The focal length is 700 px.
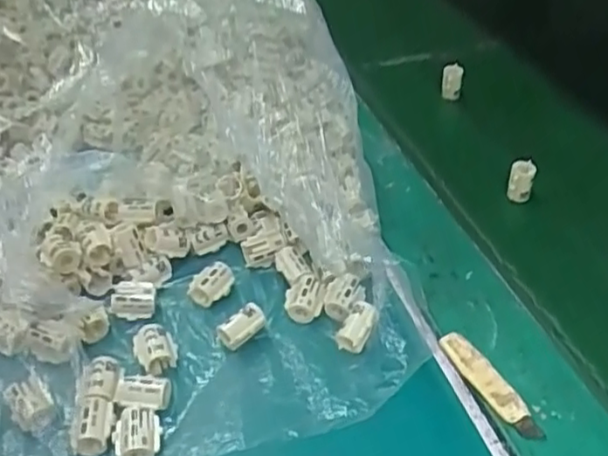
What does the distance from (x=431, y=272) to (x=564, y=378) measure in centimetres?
8.5

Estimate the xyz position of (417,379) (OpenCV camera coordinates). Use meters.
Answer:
(0.048, 0.064, 0.295)

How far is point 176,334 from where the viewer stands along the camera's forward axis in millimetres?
343

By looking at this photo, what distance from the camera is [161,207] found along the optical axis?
388mm

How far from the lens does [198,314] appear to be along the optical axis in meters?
0.35

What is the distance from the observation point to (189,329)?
34.6 cm

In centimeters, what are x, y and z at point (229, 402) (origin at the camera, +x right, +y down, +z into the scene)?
(-3.3, 7.6, 30.6)

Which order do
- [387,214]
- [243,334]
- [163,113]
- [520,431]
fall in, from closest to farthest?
[520,431] → [243,334] → [387,214] → [163,113]

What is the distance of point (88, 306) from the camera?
0.34 meters

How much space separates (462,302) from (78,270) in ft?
0.64

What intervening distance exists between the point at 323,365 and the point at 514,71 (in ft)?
0.90

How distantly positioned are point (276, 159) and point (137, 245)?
0.294 ft

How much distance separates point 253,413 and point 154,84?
253mm

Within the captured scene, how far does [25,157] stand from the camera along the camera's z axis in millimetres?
421

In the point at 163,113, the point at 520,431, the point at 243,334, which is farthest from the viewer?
the point at 163,113

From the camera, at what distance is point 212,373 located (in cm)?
32.7

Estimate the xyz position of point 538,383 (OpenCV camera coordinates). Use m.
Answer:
(0.107, 0.070, 0.314)

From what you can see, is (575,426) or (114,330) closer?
(575,426)

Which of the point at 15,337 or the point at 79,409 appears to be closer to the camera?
the point at 79,409

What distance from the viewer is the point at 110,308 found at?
0.35m

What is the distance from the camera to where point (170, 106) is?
1.497 ft

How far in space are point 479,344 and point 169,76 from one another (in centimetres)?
26.0
